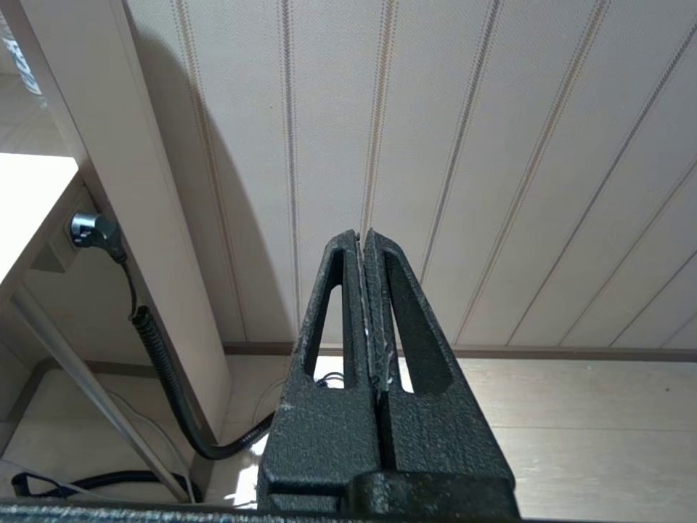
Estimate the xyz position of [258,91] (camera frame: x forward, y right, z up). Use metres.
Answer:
(0.626, -0.123, 0.228)

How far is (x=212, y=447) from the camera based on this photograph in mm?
938

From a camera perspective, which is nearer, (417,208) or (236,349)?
(417,208)

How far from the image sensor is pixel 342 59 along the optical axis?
0.583 metres

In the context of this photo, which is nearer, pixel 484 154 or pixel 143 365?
pixel 484 154

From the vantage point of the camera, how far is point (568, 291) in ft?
2.924

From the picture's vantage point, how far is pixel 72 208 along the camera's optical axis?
430 mm

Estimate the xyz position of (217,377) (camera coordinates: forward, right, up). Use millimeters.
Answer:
(978, -278, -243)

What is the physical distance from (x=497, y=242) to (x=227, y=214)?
0.464m

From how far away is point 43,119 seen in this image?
489mm

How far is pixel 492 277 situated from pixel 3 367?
3.536ft

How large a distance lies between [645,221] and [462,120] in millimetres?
342

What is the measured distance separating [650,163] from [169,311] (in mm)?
691

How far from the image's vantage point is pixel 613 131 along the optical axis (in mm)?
626

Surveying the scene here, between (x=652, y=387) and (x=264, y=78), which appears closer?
(x=264, y=78)

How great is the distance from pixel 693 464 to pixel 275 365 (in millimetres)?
918

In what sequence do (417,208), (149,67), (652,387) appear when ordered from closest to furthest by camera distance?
(149,67) → (417,208) → (652,387)

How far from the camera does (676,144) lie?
24.94 inches

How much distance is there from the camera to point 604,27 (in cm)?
53.1

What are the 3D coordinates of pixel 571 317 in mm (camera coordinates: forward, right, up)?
(953, 436, -109)

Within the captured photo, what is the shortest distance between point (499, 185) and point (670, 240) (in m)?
0.296

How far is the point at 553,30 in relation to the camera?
538mm

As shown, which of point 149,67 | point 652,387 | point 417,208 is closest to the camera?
point 149,67
